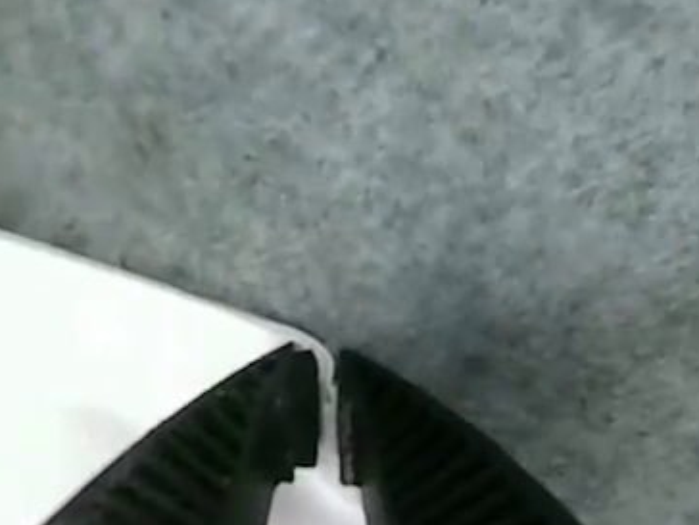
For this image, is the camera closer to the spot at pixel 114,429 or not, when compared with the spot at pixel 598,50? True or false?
false
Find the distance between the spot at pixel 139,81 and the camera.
4.3 in
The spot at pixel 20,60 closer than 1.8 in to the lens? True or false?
false
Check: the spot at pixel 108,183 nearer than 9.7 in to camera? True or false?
true
